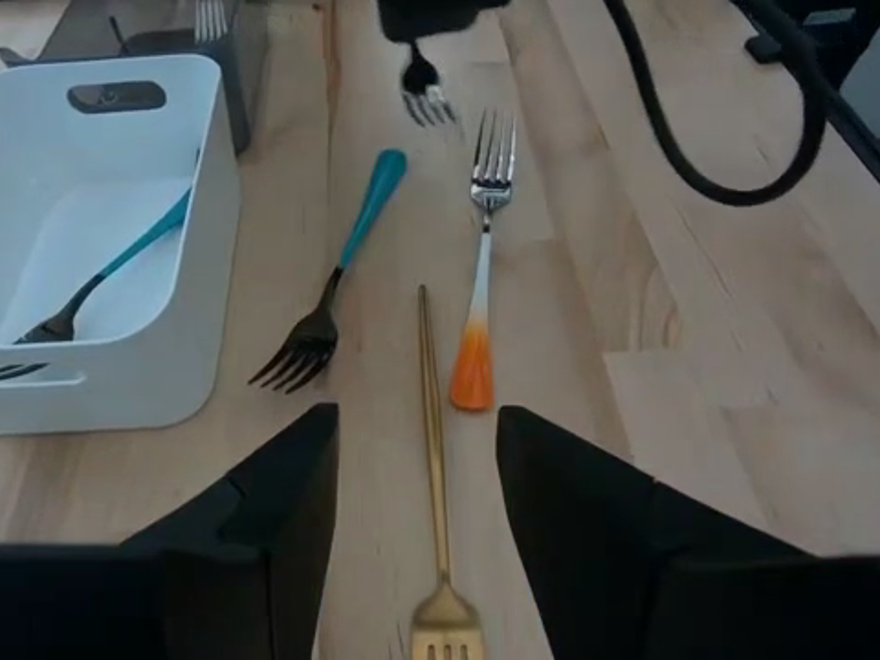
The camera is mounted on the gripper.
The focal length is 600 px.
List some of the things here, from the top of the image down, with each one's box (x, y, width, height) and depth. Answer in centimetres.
1. silver fork: [451, 112, 66, 299], 38.6 cm
2. teal and black fork: [249, 150, 158, 244], 30.4 cm

